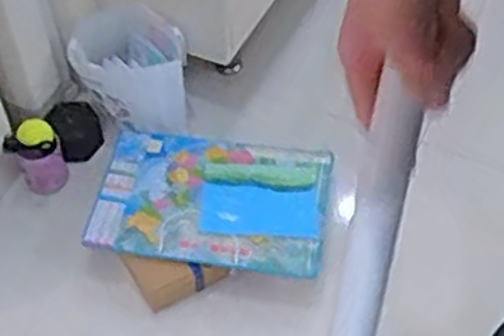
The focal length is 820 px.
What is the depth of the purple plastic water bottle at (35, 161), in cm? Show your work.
Opposite edges: (19, 123), (62, 188)
Actual size ≈ 14.5 cm
Size in pixels = √((62 − 19)² + (188 − 123)²) = 78 px
Depth = focal length × actual size ÷ size in pixels = 820 × 14.5 ÷ 78 = 152.4 cm
